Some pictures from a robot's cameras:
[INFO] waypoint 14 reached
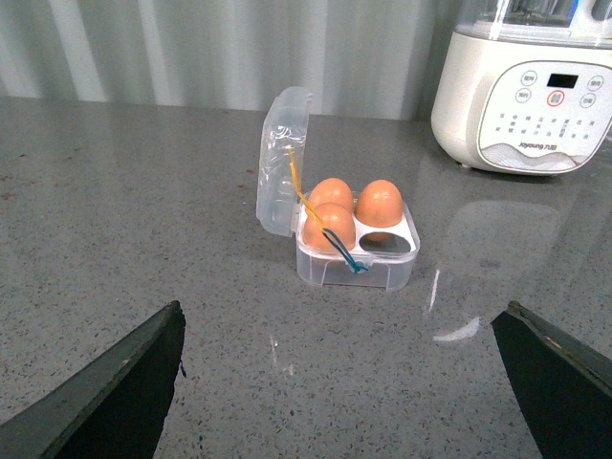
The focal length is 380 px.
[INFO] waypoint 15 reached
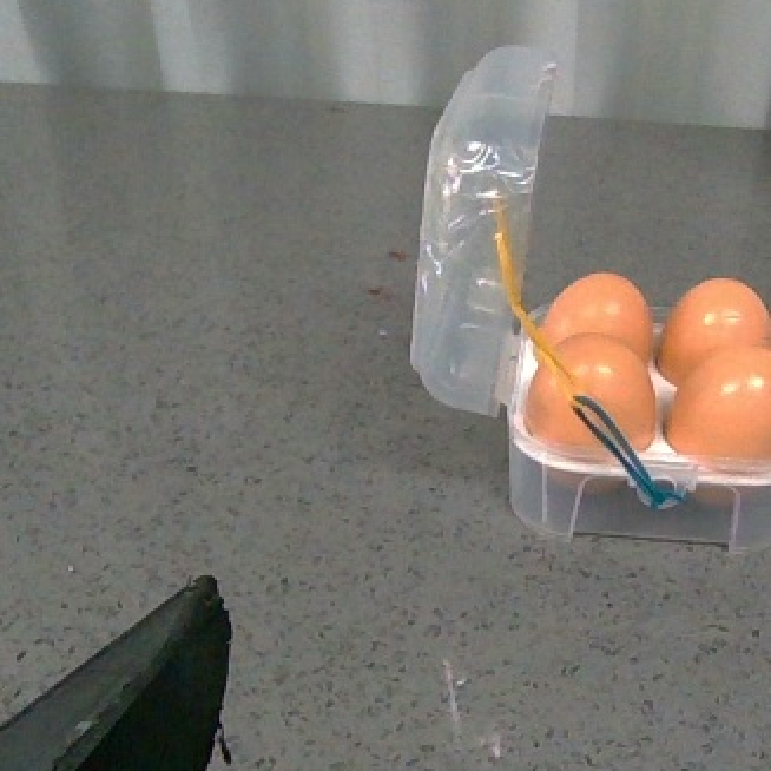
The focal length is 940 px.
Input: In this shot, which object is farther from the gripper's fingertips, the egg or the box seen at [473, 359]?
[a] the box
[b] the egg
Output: b
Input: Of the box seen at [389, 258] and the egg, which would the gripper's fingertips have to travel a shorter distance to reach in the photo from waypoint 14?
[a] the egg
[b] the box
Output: b
